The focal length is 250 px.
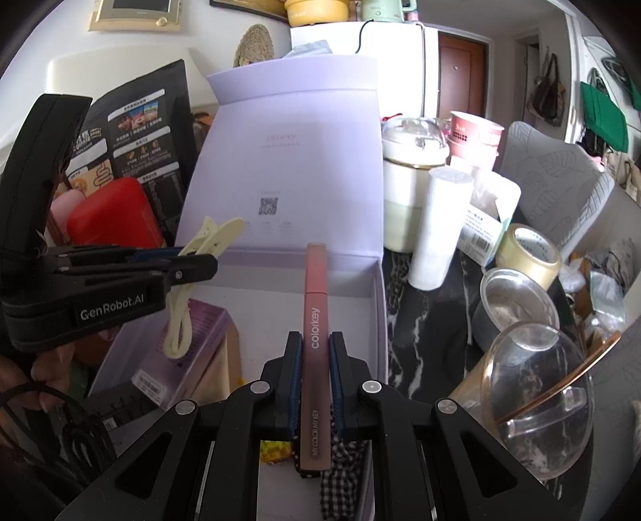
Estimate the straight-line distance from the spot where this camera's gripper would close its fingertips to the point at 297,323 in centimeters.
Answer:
10.9

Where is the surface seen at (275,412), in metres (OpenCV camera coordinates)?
(-0.012, 0.042, 0.066)

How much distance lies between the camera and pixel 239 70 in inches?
8.99

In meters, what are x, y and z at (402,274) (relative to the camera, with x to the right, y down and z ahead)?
(0.104, 0.001, 0.281)

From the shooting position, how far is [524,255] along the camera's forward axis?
22.6 centimetres

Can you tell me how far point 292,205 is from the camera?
23.1 centimetres

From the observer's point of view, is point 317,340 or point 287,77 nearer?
point 317,340

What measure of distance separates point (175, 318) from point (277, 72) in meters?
0.303

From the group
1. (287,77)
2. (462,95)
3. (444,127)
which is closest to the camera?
(287,77)

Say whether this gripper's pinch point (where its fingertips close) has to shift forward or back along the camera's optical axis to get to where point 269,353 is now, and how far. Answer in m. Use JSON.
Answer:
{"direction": "forward", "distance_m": 0.084}

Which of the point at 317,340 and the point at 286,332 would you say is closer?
the point at 317,340

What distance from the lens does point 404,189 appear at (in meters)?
0.236

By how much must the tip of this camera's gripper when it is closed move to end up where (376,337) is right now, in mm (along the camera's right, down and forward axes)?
(47, 13, 56)

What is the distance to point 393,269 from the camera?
0.944 feet

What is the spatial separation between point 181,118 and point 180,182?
0.083 meters

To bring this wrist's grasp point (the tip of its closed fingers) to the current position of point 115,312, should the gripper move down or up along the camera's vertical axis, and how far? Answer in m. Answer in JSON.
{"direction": "up", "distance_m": 0.021}

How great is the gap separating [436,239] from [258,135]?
230mm

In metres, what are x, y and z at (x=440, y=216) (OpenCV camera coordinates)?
(0.115, -0.053, 0.202)

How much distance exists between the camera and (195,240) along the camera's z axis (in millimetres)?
166

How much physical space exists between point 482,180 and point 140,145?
1.453 ft

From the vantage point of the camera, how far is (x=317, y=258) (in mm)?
154

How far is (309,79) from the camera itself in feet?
0.796

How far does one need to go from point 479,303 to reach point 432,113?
764 millimetres

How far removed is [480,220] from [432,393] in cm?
21.7

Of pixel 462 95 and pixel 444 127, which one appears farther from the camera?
pixel 462 95

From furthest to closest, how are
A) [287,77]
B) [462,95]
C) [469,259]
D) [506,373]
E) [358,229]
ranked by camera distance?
[462,95]
[469,259]
[287,77]
[358,229]
[506,373]

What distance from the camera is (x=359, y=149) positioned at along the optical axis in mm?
232
